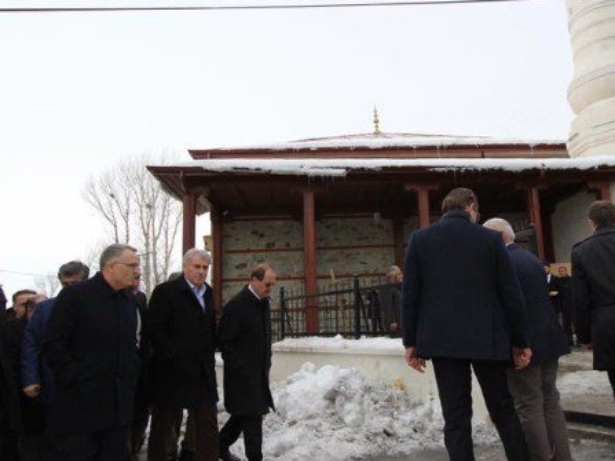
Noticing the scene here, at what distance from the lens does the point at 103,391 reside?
3.03 m

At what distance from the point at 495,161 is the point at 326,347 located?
285 inches

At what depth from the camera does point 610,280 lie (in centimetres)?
356

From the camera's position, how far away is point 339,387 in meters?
5.38

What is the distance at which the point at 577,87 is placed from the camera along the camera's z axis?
14.9 m

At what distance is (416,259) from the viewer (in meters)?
2.96

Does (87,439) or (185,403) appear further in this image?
(185,403)

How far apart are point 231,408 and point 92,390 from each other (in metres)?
1.38

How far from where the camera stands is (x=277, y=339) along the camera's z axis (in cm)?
1109

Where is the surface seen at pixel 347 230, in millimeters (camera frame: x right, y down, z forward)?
(1204, 3, 15444)

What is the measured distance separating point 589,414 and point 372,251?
35.8 feet

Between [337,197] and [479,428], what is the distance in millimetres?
9864

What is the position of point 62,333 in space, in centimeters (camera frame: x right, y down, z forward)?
(-143, 60, 303)

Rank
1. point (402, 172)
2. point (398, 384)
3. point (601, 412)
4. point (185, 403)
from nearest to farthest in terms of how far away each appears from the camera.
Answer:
point (185, 403) → point (601, 412) → point (398, 384) → point (402, 172)

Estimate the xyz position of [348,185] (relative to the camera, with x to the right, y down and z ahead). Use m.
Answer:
(1.03, -1.12, 12.75)

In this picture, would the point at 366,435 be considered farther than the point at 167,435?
Yes

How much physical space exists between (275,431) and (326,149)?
11.8 meters

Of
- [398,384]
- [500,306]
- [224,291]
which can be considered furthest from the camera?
[224,291]

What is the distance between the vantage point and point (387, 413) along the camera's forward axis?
5185 mm

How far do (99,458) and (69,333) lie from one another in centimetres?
77

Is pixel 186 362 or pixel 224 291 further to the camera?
pixel 224 291

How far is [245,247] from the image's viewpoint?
15.0 meters

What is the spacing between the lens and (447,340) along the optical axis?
2.71 metres
